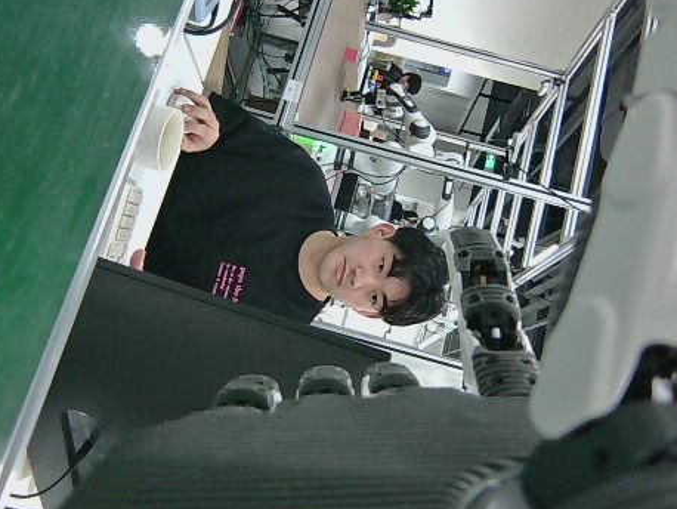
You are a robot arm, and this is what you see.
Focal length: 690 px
farther target (pixel x=575, y=372, pixel x=148, y=289):
Pixel x=148, y=289
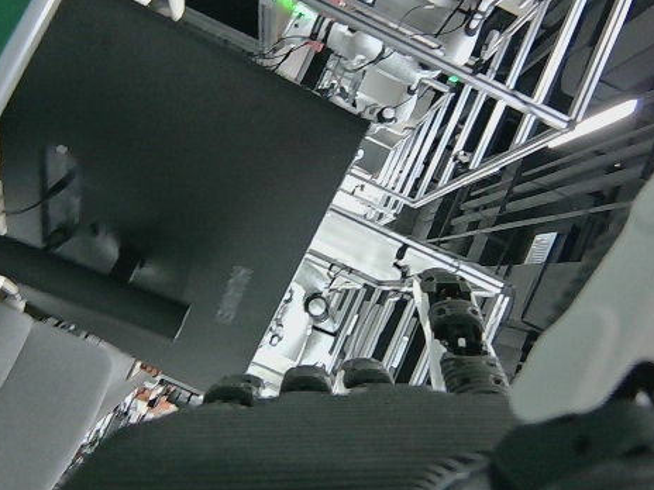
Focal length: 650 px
farther target (pixel x=137, y=55, pixel x=634, y=294):
Pixel x=137, y=55
